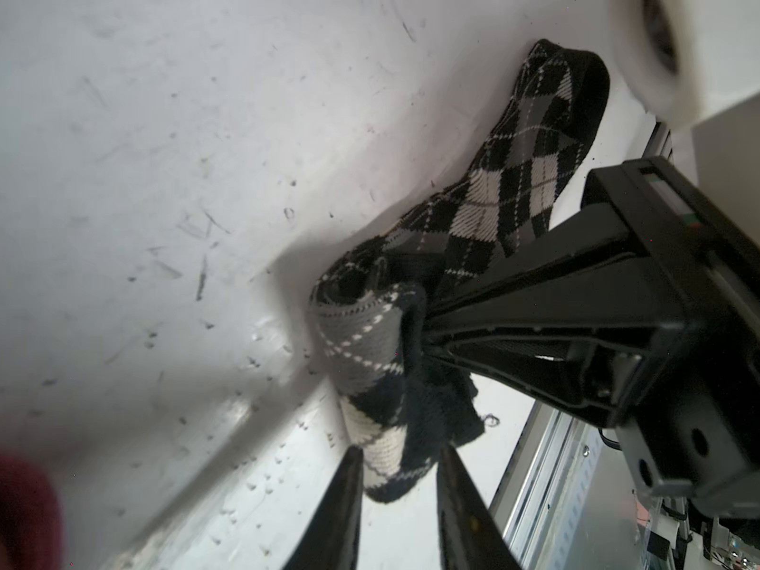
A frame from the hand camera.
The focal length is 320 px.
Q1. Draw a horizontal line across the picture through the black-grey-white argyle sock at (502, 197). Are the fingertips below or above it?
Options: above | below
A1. below

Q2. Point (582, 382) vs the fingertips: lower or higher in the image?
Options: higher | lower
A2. higher

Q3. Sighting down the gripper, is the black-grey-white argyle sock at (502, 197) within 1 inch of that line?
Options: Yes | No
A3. No

